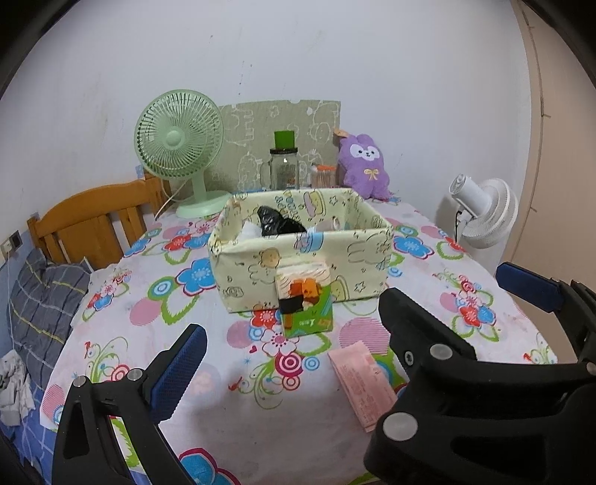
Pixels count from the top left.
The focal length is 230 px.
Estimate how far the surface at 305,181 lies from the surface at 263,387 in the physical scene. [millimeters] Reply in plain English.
The straight-line distance between the surface at 263,387 and the surface at 305,181 is 642 mm.
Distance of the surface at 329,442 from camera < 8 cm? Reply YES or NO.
NO
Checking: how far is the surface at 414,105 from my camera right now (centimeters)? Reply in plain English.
The distance from the camera to the surface at 414,105 is 58.4 cm.
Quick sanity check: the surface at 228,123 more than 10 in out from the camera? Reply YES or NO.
YES
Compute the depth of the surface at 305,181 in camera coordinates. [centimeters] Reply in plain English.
Along the camera's viewing axis, the surface at 305,181 is 71.0 cm out.
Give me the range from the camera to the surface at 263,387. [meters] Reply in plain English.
Seen from the camera, the surface at 263,387 lies at a depth of 0.190 m.
